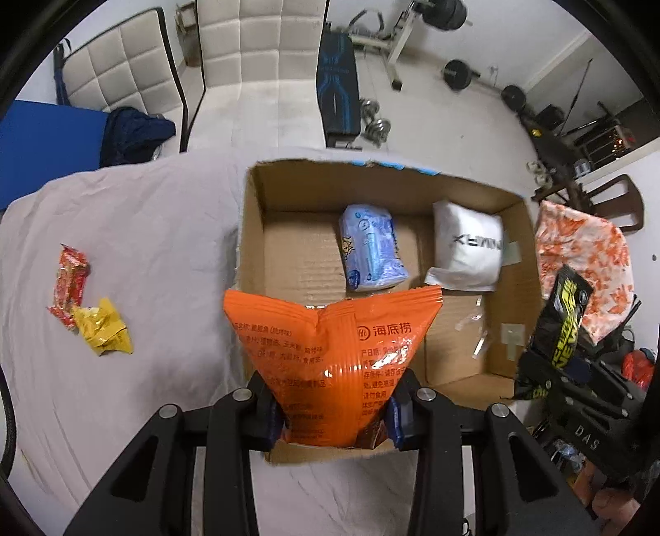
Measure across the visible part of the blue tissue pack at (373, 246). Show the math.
Real span ≈ 6.6 cm
Edge pixels: (341, 252), (396, 243)
Span in the image = √((396 − 341)² + (252 − 243)²) = 56 px
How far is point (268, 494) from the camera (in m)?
0.249
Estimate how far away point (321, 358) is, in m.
0.079
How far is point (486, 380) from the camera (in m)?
0.291
